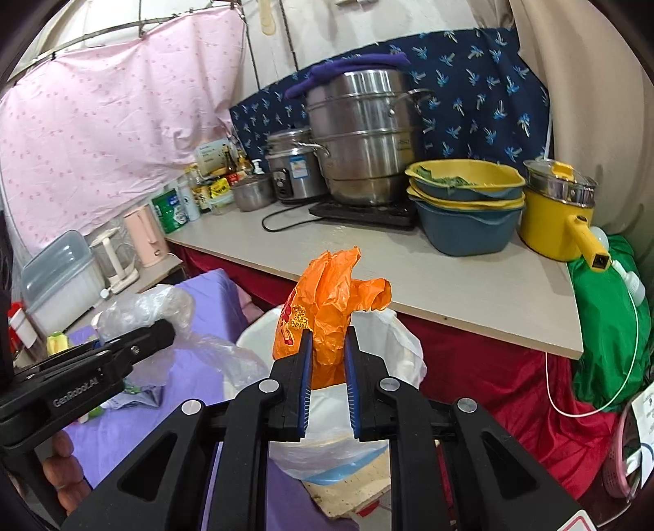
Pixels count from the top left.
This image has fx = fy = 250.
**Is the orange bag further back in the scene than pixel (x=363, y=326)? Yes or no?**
No.

